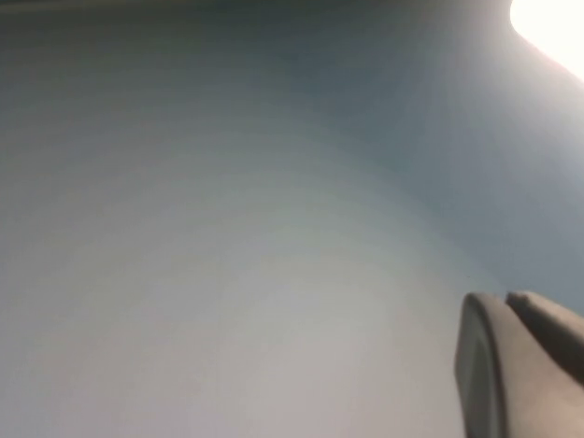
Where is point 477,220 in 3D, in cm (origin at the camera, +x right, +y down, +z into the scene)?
(28.5, 0.3, 87.6)

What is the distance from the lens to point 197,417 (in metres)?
0.639

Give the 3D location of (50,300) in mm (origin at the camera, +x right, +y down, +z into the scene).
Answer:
(-306, 103, 716)

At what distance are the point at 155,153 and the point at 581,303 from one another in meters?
0.666

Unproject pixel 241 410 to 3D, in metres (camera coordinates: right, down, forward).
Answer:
(-0.058, 0.222, 0.652)

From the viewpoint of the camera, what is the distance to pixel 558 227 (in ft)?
2.830

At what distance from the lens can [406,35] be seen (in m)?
1.202

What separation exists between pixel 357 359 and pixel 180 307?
0.769ft

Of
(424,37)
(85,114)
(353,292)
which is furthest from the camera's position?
(424,37)

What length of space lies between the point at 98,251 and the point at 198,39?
574 millimetres

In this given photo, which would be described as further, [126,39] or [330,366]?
[126,39]

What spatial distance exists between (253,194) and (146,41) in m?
0.484

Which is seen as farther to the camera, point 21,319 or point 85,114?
point 85,114

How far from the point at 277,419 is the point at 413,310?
24.2cm

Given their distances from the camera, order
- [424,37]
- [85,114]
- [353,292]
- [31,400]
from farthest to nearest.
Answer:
[424,37], [85,114], [353,292], [31,400]

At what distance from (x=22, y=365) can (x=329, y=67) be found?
0.764 metres

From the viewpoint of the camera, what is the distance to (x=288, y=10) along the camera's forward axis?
49.63 inches

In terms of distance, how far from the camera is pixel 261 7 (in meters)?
1.262

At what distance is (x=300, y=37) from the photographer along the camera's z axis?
1187 millimetres

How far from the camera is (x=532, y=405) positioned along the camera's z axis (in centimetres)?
6.7

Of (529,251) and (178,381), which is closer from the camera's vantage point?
(178,381)

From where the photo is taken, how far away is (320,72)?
3.634 ft

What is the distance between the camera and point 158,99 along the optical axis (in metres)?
1.014
